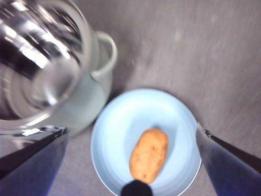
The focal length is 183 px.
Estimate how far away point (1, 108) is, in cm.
33.2
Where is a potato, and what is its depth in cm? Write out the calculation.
Location: (149, 155)
Opposite edges: (137, 179), (161, 130)
Apparent size = √((161 - 137)² + (179 - 130)²) = 55 px
Actual size ≈ 8.8 cm
Depth = focal length × actual size / apparent size = 183 × 8.8 / 55 = 29.3 cm
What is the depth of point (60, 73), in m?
0.397
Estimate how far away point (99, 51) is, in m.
0.299
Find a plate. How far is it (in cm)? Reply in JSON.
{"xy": [123, 123], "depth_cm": 37.0}
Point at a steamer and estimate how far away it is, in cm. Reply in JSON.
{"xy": [91, 102], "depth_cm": 31.6}
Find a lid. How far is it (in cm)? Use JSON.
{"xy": [37, 66], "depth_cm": 39.8}
